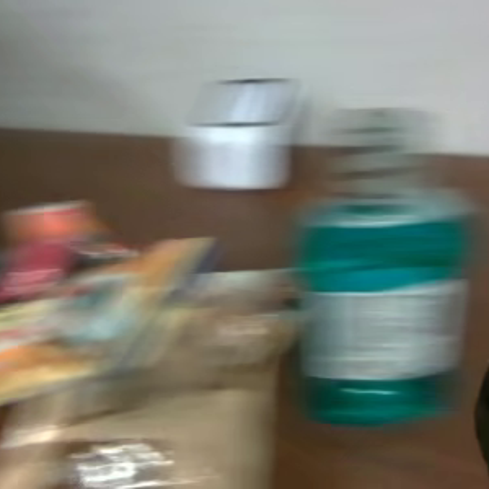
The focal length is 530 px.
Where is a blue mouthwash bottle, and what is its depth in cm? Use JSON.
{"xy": [383, 235], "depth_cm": 23.4}
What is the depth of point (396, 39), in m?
0.562
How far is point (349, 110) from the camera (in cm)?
62.1
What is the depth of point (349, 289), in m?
0.244
